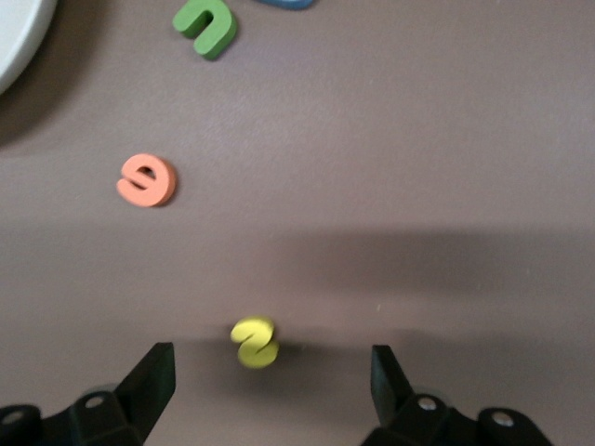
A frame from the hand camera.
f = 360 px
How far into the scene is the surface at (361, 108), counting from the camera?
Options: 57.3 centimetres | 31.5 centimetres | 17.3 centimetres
17.3 centimetres

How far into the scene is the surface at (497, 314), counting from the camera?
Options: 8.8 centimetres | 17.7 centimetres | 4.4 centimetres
17.7 centimetres

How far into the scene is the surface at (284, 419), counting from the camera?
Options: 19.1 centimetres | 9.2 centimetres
19.1 centimetres

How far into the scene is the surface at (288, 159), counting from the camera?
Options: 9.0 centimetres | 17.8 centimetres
17.8 centimetres

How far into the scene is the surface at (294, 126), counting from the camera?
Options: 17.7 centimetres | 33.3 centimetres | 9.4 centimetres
17.7 centimetres

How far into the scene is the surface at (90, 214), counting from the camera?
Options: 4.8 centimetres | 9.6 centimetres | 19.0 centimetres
19.0 centimetres

